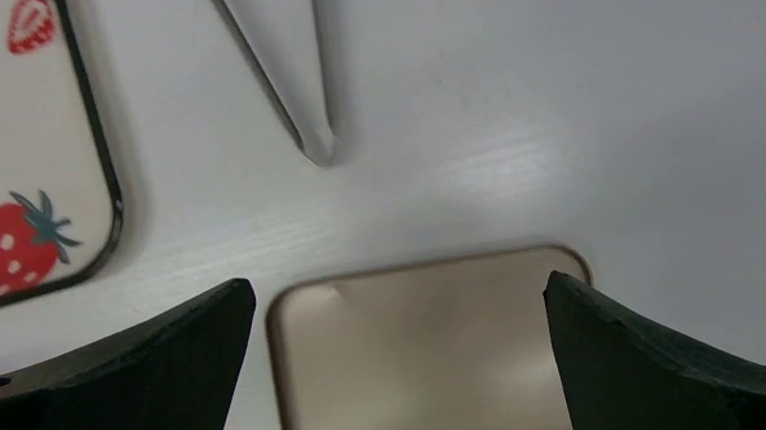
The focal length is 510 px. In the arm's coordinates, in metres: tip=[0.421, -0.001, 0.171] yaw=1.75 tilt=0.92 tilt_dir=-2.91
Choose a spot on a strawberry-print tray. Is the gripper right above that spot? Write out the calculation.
Strawberry-print tray: at (58, 186)
Spot straight below the gripper: (425, 266)
Gap right in the image ≈ -0.218 m
Gap up in the image ≈ 0.051 m
Image right, in the arm's axes = (cos(yaw), sin(yaw)) = (cos(1.75), sin(1.75)) = (-0.178, 0.984)
Image up, in the arm's axes = (-sin(yaw), cos(yaw)) = (-0.984, -0.178)
Move = gap right × image right + gap up × image up = -0.218 × (-0.178, 0.984) + 0.051 × (-0.984, -0.178) = (-0.011, -0.224) m
Target = tip + move = (0.421, -0.001) + (-0.011, -0.224) = (0.410, -0.225) m
Distance to move = √((-0.011)² + (-0.224)²) = 0.224 m
Lined up (within 0.02 m)? 0.224 ≥ 0.02, so no
